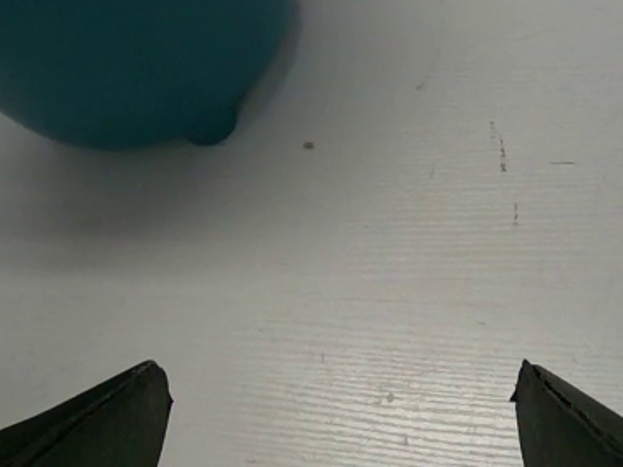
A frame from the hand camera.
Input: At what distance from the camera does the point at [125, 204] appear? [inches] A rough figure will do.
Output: 16 in.
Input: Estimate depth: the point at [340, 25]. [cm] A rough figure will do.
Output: 42 cm.
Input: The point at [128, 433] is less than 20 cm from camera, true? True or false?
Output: True.
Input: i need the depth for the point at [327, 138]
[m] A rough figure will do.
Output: 0.39 m.
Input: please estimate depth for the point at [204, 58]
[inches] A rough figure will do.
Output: 14 in.
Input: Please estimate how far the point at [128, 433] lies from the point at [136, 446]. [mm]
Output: 5 mm.
